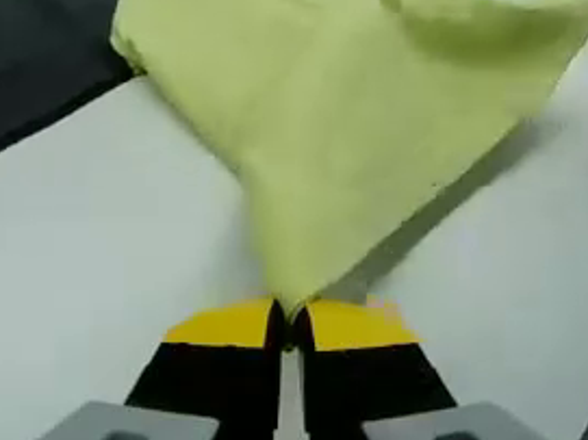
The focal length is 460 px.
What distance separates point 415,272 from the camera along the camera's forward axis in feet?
0.678

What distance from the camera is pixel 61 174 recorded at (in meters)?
0.184

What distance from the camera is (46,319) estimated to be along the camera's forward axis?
15.4 centimetres

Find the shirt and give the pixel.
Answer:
(317,63)

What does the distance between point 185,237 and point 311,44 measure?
142 mm

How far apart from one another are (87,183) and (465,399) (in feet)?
0.617

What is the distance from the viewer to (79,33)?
0.223 meters

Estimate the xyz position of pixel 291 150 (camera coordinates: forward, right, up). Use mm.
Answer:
(205, -1, 31)

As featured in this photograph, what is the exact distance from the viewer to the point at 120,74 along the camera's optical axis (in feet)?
0.714

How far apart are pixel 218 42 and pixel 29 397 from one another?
0.207 metres

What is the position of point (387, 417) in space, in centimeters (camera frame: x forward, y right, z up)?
(7.4, 1.6, -3.6)

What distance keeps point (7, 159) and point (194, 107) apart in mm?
95

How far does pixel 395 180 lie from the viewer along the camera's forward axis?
0.209 metres

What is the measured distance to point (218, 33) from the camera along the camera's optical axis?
0.247 meters

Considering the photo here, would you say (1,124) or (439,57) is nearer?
(1,124)

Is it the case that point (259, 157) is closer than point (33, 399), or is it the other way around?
point (33, 399)

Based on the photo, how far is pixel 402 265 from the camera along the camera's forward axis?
206 millimetres

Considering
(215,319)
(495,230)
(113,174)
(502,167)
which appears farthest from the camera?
(502,167)
